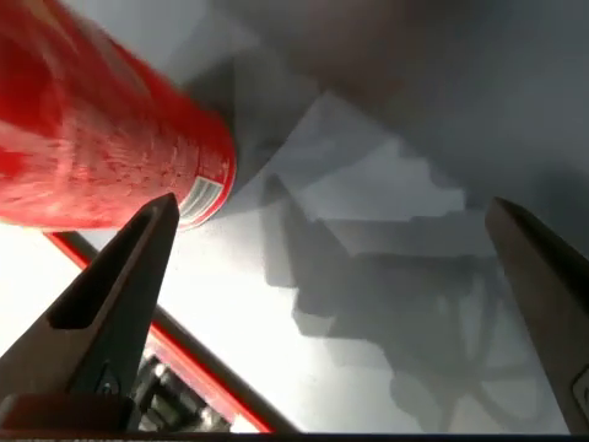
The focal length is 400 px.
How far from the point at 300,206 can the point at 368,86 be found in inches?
2.90

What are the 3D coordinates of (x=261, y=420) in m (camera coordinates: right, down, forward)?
(-0.016, 0.100, 0.203)

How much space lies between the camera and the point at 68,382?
6.9cm

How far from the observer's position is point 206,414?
0.21 meters

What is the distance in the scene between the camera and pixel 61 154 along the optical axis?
3.78 inches

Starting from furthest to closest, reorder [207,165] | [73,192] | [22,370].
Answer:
[207,165], [73,192], [22,370]

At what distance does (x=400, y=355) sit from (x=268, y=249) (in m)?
0.08

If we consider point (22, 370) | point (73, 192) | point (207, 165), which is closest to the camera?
point (22, 370)

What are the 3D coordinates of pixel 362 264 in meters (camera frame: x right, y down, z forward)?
(0.035, 0.022, 0.204)

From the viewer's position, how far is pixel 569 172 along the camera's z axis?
19.6 centimetres

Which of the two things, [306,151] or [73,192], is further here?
[306,151]

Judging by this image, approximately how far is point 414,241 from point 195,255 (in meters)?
0.11

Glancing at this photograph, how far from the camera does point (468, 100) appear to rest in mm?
205

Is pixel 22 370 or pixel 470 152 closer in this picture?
pixel 22 370

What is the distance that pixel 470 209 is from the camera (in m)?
0.20

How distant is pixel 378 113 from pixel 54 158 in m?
0.16

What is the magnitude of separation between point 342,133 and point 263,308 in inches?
3.96

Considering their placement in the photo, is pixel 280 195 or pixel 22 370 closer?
pixel 22 370

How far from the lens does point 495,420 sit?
0.615 ft

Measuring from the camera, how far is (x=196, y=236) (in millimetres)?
218

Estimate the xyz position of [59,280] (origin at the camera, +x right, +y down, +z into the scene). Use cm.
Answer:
(-13.1, 3.3, 23.1)

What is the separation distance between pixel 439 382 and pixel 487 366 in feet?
0.08

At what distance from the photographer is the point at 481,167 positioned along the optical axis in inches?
7.92
